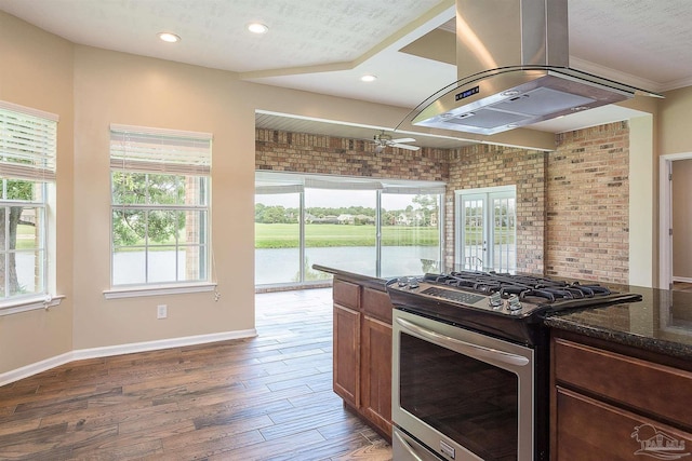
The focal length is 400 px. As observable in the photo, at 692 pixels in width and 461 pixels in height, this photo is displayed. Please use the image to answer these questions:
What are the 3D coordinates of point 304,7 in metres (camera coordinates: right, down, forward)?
(-0.31, -1.65, 2.96)

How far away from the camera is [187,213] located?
412 centimetres

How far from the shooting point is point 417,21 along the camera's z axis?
3.02m

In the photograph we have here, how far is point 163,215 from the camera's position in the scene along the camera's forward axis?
4.02 metres

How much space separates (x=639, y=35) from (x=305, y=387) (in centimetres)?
408

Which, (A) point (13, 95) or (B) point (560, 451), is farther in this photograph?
(A) point (13, 95)

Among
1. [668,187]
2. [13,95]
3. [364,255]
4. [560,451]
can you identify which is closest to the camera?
[560,451]

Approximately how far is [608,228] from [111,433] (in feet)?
20.9

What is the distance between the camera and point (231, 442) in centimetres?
227

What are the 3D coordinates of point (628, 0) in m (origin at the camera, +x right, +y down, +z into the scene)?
(2.06, -1.68, 2.93)

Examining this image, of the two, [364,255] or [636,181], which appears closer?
[636,181]

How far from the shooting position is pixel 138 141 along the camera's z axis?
3863 mm

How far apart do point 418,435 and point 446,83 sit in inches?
143

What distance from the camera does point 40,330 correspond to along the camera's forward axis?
132 inches

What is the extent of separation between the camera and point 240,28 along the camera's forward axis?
10.8 feet

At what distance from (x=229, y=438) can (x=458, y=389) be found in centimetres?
142

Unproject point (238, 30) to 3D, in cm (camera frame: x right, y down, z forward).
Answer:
(-89, -166, 334)

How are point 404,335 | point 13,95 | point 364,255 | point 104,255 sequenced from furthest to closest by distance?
1. point 364,255
2. point 104,255
3. point 13,95
4. point 404,335

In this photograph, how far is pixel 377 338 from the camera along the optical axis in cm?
226

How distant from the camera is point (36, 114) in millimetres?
3285

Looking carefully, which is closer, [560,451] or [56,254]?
[560,451]

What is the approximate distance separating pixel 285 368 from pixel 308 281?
4351 millimetres

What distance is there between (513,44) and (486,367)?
53.5 inches
